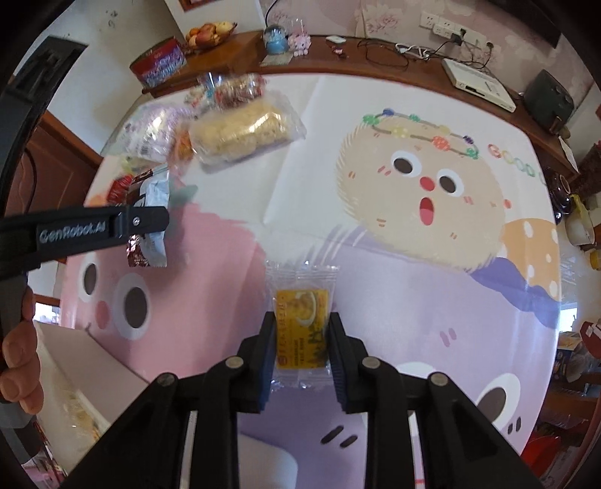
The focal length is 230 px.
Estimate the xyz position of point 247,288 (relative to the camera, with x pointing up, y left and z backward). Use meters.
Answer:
(-0.022, 0.040, -0.168)

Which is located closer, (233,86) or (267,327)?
(267,327)

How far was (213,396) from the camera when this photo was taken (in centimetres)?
5.7

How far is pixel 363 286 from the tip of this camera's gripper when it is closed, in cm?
5.4

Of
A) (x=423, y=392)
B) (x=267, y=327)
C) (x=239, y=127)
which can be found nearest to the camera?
(x=423, y=392)

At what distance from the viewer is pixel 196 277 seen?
17.6 centimetres

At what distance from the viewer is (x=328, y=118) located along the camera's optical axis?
19.8cm

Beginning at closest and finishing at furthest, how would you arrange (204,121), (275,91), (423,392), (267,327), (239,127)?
(423,392) → (267,327) → (239,127) → (204,121) → (275,91)

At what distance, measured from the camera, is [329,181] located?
0.180 meters

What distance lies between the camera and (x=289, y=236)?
0.173 m

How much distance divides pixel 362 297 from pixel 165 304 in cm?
16.4

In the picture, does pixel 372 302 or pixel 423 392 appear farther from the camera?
pixel 372 302

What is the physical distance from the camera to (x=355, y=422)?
0.440 feet

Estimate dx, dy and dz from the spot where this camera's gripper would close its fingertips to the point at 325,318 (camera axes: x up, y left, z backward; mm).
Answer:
(8, -11, 21)

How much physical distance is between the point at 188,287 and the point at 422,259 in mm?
188

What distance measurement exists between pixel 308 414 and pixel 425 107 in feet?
1.050

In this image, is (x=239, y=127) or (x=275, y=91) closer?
(x=239, y=127)

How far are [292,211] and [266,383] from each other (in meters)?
0.132

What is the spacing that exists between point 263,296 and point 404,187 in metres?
0.142

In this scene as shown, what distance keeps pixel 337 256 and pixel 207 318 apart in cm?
11.2

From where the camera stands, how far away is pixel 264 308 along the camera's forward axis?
163mm

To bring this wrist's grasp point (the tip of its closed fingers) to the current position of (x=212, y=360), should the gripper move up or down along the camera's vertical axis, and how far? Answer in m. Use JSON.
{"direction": "down", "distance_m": 0.043}

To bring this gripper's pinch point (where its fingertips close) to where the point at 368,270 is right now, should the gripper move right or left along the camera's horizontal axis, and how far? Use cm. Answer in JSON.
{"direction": "right", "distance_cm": 4.7}

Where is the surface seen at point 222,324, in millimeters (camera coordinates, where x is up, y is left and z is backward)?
(-50, 61, -164)

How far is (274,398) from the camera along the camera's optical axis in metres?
0.146

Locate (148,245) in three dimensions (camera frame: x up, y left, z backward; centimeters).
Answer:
(1.0, 11.5, -14.5)

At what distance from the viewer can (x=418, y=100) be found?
19.4 cm
